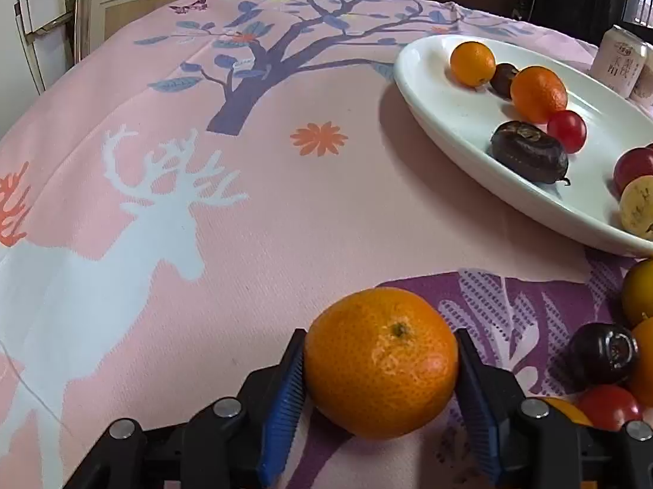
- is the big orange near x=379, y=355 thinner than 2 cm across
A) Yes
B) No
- B) No
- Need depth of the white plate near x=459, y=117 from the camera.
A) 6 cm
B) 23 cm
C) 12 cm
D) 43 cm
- B) 23 cm
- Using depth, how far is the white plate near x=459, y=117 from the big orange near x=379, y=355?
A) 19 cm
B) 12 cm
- A) 19 cm
